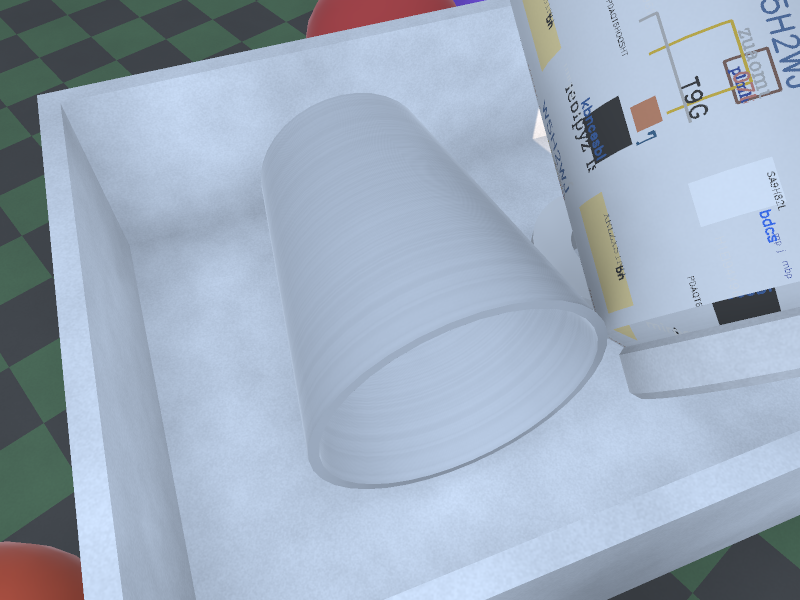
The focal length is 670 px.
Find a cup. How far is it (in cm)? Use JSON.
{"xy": [401, 283], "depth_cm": 16.2}
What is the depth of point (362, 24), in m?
0.278
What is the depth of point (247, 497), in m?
0.218
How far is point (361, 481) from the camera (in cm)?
20.3
